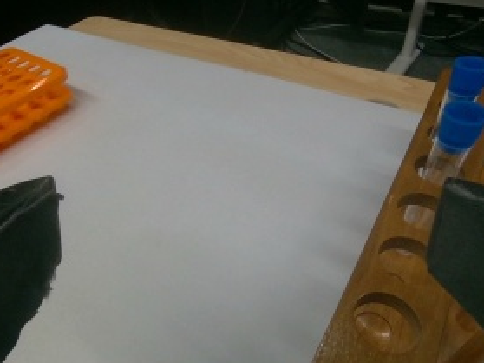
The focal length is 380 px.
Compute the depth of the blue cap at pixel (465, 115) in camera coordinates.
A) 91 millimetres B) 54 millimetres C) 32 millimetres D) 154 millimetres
D)
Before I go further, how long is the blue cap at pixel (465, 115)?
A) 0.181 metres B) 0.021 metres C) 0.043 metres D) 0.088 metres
B)
